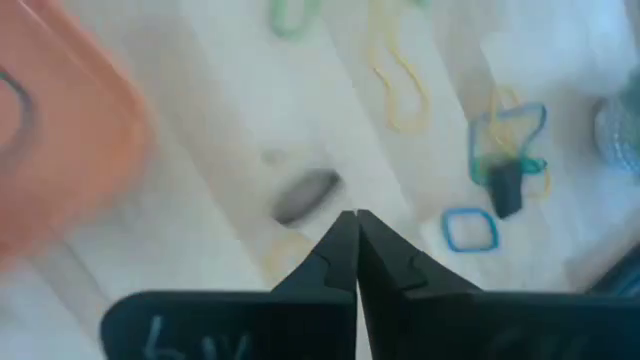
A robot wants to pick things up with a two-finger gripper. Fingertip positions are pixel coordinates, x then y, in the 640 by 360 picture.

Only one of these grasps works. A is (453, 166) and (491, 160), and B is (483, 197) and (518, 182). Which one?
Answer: B

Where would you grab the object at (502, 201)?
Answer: [[475, 192], [524, 181]]

